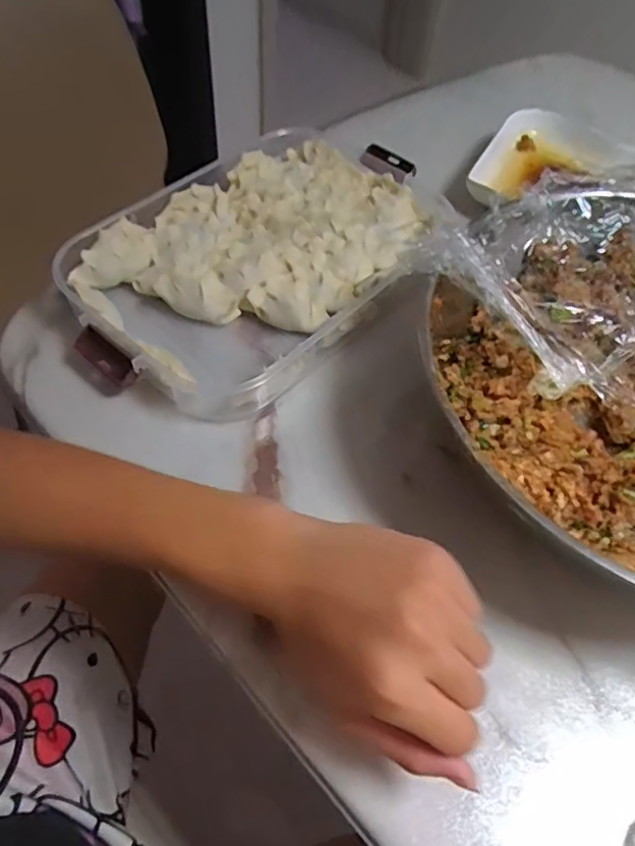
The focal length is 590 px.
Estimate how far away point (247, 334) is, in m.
0.483
